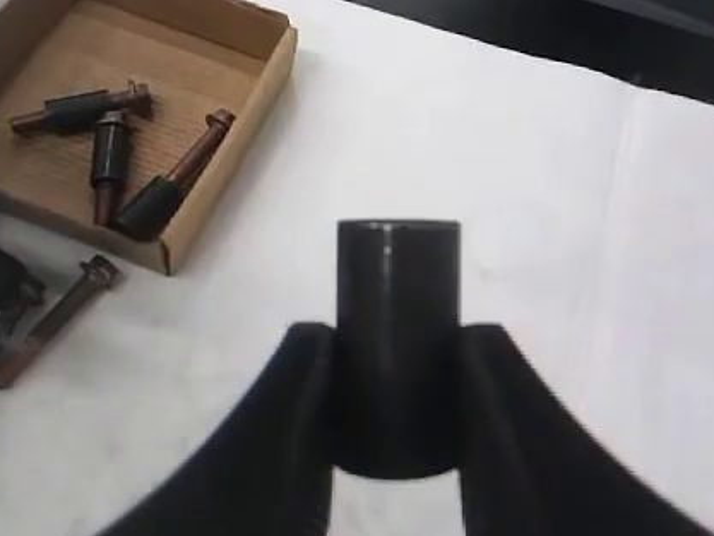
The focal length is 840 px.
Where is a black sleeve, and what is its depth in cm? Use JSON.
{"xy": [398, 276], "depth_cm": 11.7}
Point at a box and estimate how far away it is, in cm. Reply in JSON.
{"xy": [232, 160], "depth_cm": 45.4}
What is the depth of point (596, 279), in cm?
45.9
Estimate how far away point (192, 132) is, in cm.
48.1
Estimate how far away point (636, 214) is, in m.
0.484
